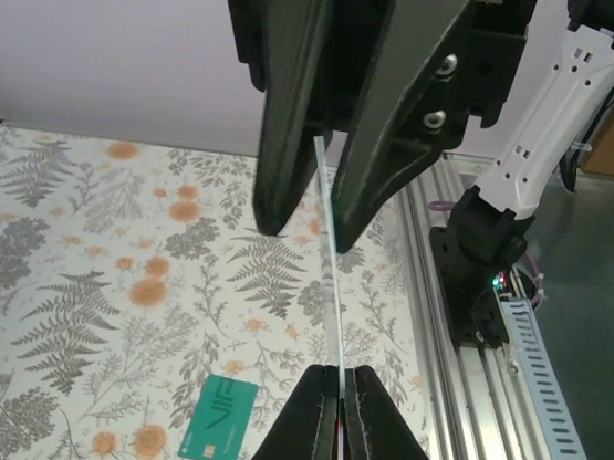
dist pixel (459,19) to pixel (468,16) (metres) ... 0.004
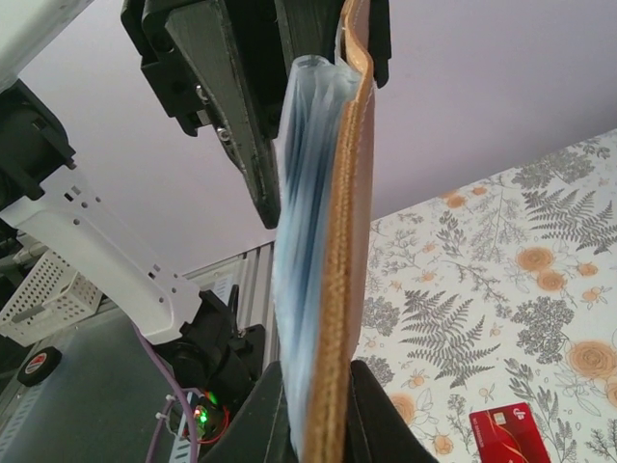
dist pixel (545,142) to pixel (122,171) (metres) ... 0.709
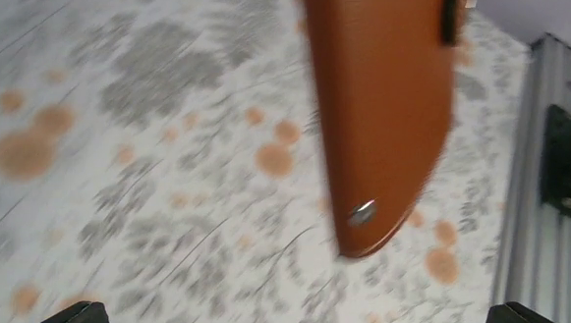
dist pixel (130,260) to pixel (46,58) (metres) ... 0.216
